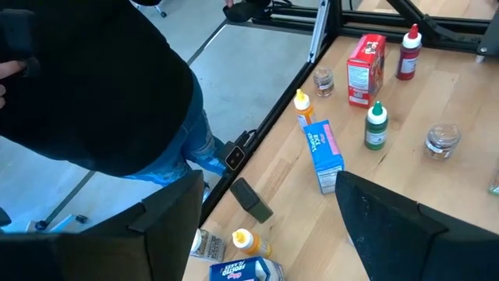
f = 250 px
A person stands in front of the camera, facing it. Which of their hands, left or right, is nearer to the green lid?
left
Is nudging the green lid to the right in the camera frame the way to close the gap between it and the gripper?
no
